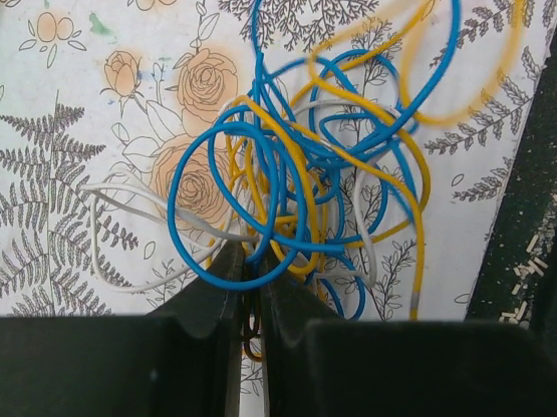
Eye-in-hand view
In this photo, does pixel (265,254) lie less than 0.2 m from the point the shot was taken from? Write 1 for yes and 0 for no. 1
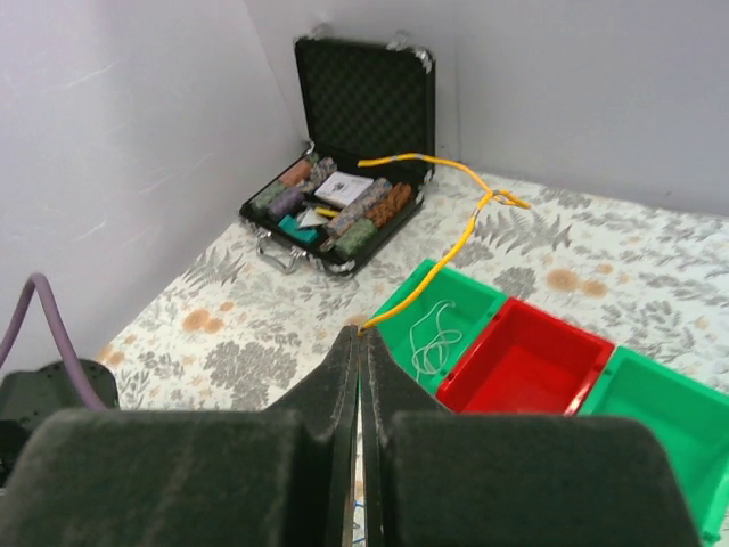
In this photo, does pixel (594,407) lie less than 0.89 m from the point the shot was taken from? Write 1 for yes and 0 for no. 1
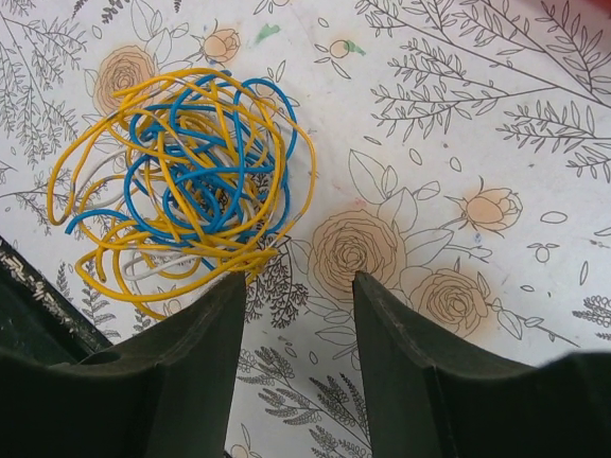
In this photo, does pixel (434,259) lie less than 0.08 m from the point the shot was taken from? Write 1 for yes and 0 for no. 0
